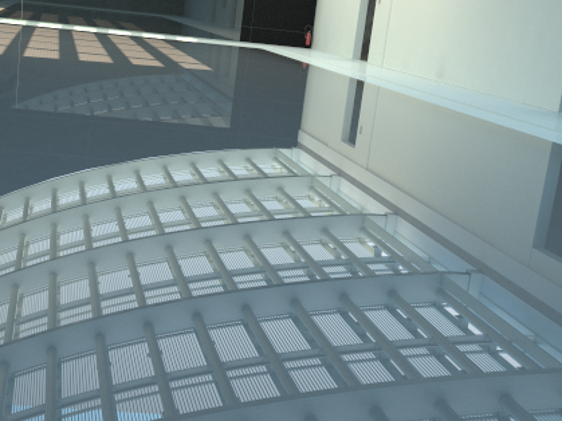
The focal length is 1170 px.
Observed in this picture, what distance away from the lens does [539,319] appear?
18.6ft

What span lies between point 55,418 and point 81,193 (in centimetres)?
422

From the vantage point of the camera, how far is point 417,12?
29.5 meters

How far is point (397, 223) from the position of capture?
26.1ft

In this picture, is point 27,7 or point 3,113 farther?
point 27,7

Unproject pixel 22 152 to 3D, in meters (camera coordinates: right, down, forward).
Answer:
(-2.04, -0.46, 9.22)

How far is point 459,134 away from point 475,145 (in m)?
1.17

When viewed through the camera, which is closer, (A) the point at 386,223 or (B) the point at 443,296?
(B) the point at 443,296

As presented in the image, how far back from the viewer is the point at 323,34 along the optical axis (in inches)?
1546

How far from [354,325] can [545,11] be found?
58.3 ft

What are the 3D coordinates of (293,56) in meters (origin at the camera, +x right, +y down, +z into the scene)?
(0.29, -4.18, 33.33)

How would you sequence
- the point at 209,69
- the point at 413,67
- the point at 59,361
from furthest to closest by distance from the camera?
the point at 413,67, the point at 209,69, the point at 59,361

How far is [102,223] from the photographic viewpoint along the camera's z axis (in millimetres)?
6749

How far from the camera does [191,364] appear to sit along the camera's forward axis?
169 inches

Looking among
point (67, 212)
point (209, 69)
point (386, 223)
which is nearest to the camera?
point (67, 212)

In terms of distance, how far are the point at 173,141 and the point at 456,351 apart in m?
6.48

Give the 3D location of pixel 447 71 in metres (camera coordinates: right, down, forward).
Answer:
(3.62, -2.99, 26.90)

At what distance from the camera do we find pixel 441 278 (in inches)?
250

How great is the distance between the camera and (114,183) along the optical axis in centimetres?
824

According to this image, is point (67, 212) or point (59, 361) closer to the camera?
point (59, 361)

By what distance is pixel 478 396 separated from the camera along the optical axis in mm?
4347

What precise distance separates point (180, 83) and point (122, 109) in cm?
508

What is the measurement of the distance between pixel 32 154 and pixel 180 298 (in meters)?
4.25
